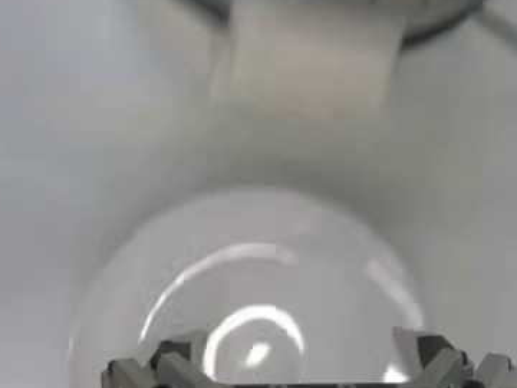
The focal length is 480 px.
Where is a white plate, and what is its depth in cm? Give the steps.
Location: (257, 268)
Endpoints: (70, 374), (393, 253)
Size in pixels = √((393 − 70)² + (374 − 253)²) = 345 px
True size ≈ 28.7 cm
Depth = focal length × true size ÷ size in pixels = 480 × 28.7 ÷ 345 = 39.9 cm
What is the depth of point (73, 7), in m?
0.37
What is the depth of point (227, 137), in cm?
40.1
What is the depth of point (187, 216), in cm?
38.6
